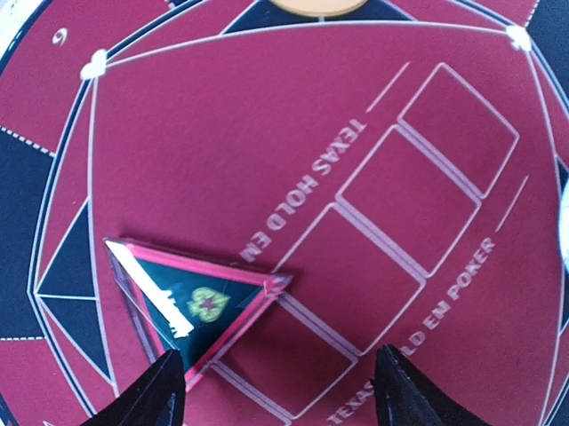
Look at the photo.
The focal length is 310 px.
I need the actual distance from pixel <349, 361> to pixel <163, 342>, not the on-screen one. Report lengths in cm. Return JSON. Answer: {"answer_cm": 7}
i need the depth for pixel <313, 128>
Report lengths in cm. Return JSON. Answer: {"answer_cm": 11}
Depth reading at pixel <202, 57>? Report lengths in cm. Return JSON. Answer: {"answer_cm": 11}
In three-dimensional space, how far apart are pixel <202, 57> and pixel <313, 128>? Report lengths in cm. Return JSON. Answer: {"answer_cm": 5}
